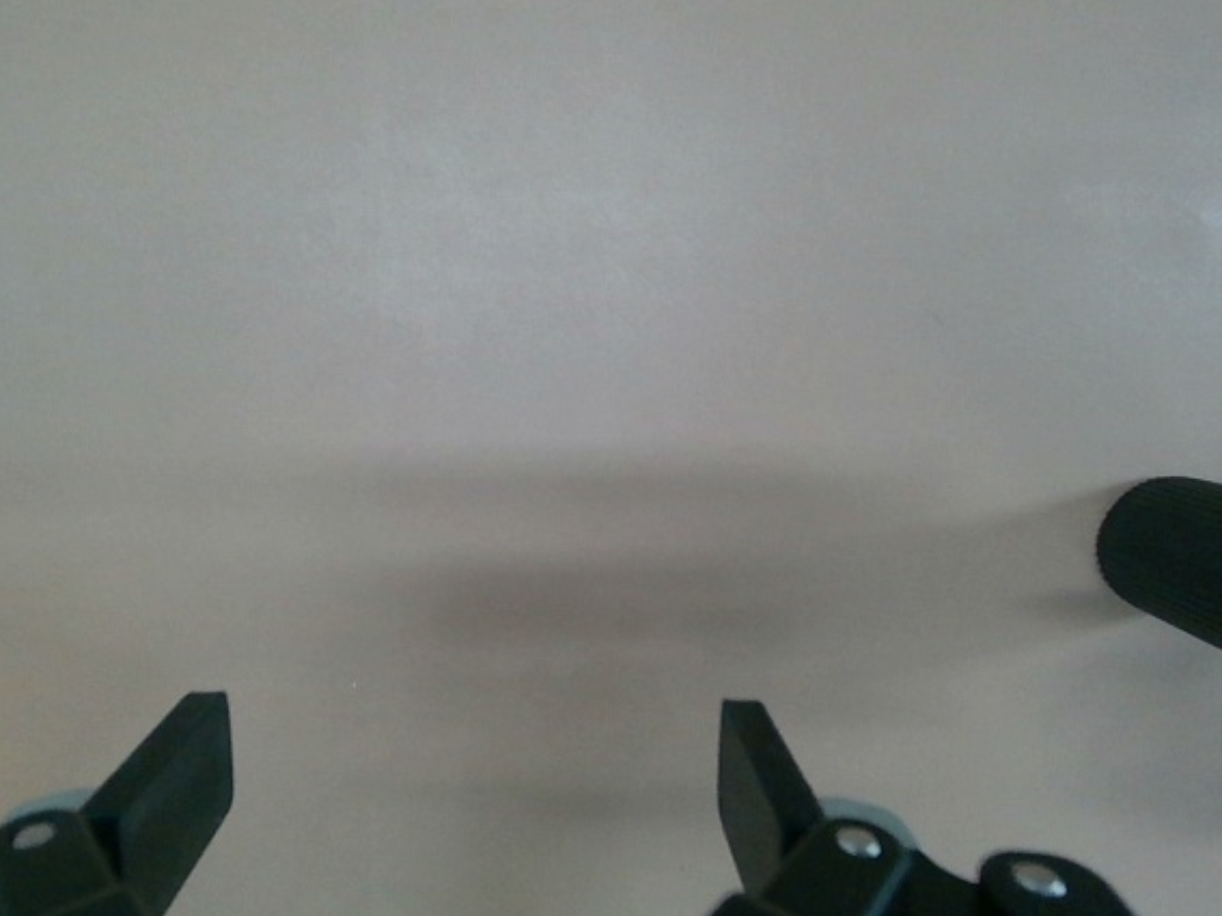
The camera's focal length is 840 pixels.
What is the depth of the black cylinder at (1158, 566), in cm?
54.6
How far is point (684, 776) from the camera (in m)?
0.577
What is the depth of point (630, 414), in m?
0.550
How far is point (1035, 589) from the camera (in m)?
0.563
